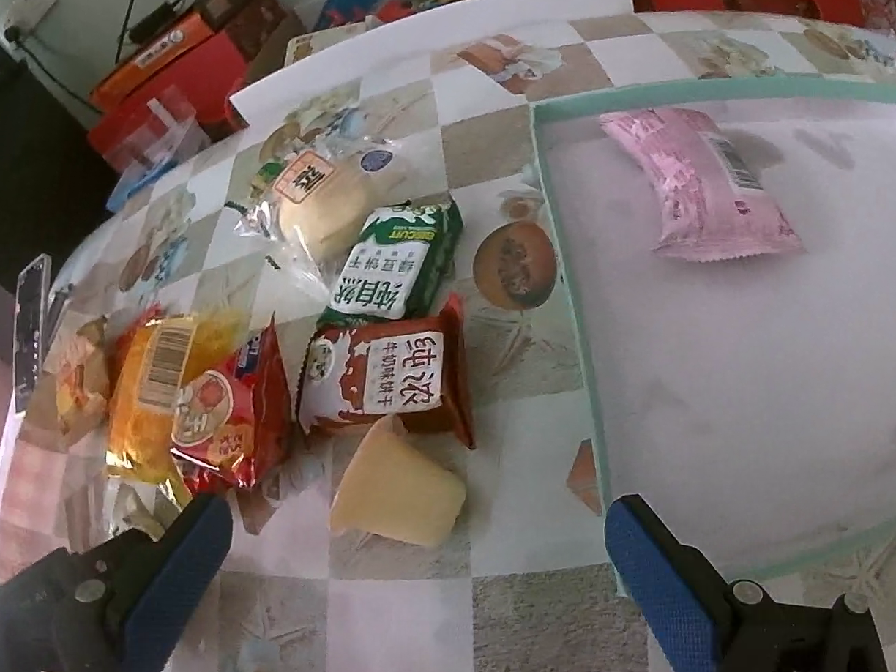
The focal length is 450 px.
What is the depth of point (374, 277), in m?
0.197
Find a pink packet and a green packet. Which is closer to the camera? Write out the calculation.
Pink packet: pixel (718, 211), depth ≈ 13.2 cm
Green packet: pixel (400, 258), depth ≈ 19.5 cm
Depths: 13.2 < 19.5
Answer: pink packet
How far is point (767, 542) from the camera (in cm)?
10.9
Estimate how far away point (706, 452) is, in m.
0.132
